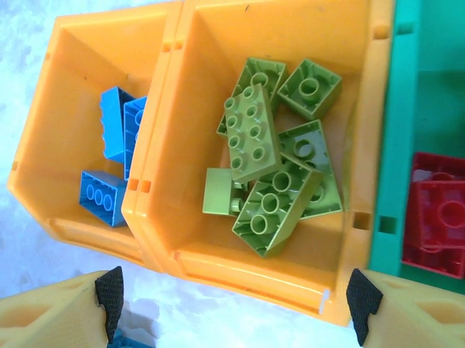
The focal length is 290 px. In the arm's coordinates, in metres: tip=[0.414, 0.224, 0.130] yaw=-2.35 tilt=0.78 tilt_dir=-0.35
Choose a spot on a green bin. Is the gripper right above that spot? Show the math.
Green bin: pixel (396, 145)
Where the gripper would land: (285, 268)
Offset right in the image: about 0.059 m
Offset up in the image: about 0.054 m
Image right, in the arm's axes = (cos(yaw), sin(yaw)) = (cos(-2.35), sin(-2.35)) = (-0.703, -0.711)
Image up, in the arm's axes = (-sin(yaw), cos(yaw)) = (0.711, -0.703)
Move = offset right * image right + offset up * image up = 0.059 * (-0.703, -0.711) + 0.054 * (0.711, -0.703) = (-0.003, -0.080) m
New position = tip + move = (0.414, 0.224) + (-0.003, -0.080) = (0.411, 0.144) m
Distance to move = sqrt((-0.003)^2 + (-0.080)^2) = 0.080 m
Lined up (within 0.02 m)? 0.080 >= 0.02, so no
